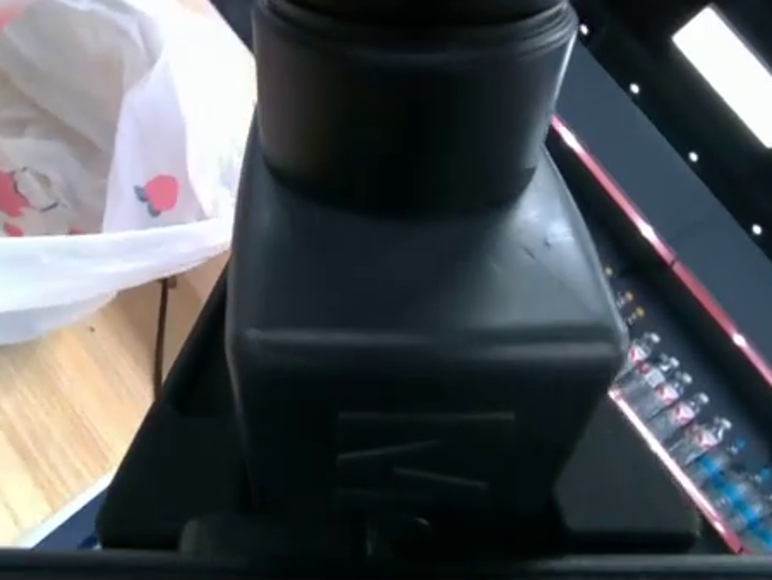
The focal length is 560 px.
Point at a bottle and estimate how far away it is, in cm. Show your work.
Position in the image: (671, 419)
Edges: (654, 432), (703, 395)
Apparent size = √((703 − 654)² + (432 − 395)²) = 61 px
True size ≈ 20.0 cm
Distance from the camera = focal length × true size ÷ apparent size = 560 × 20.0 ÷ 61 = 183.6 cm
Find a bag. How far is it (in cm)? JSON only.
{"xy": [69, 93], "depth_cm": 40.9}
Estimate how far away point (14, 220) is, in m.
0.349
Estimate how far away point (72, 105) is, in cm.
41.5
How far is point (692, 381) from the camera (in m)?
1.782
